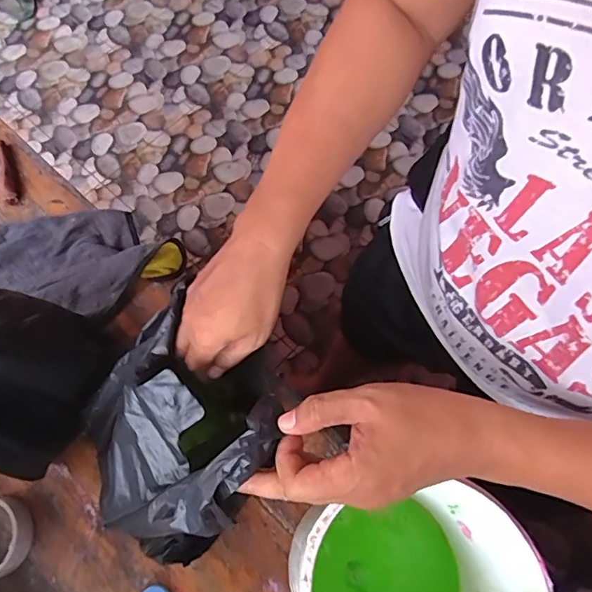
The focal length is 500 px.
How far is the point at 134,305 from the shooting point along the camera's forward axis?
63.4 cm

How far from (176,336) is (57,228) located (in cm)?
32.4

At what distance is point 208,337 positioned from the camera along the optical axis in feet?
1.319

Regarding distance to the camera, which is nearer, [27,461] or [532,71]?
[532,71]

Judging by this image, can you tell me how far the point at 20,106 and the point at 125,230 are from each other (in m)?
1.366

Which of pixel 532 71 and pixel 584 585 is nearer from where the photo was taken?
pixel 532 71

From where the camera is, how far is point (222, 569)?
52.8 cm

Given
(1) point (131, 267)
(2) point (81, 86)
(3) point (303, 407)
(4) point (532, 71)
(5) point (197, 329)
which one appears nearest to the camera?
(4) point (532, 71)

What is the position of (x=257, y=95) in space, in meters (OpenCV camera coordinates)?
(-0.142, -0.702, 1.774)

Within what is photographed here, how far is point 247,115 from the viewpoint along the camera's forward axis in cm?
171.9

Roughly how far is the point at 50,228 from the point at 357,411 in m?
0.521

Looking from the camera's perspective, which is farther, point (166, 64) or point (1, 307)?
point (166, 64)

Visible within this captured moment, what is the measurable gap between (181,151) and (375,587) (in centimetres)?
143.7

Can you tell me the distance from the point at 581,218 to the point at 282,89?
1670 millimetres

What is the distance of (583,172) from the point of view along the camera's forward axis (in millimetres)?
270

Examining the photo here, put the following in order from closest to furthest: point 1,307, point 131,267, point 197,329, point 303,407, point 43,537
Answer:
point 303,407 → point 197,329 → point 1,307 → point 43,537 → point 131,267

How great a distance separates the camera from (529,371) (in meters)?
0.376

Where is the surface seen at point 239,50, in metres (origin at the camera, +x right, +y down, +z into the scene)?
(-0.214, -0.905, 1.860)

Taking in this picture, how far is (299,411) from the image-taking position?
1.099 feet

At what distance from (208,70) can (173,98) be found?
0.180 metres

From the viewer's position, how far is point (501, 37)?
261 mm

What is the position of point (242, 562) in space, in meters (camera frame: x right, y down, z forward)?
(-0.059, 0.288, 0.533)

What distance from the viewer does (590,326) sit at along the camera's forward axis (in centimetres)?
30.5
